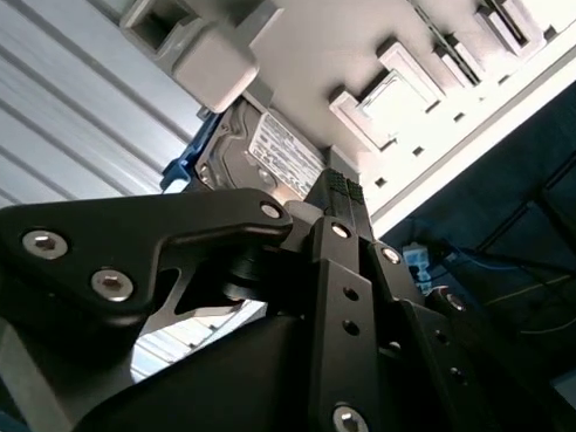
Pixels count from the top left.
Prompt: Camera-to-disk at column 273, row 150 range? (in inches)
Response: 11.6 inches

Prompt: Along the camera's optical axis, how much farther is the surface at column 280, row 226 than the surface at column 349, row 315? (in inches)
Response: 0.9 inches

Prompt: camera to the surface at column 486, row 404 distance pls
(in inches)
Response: 3.1 inches

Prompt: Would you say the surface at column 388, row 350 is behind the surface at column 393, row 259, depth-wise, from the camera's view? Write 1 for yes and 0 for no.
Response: 0

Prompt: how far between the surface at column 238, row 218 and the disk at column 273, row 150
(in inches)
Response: 7.7 inches

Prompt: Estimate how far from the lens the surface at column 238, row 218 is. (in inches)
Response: 4.1 inches

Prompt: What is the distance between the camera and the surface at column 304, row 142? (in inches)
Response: 13.8 inches

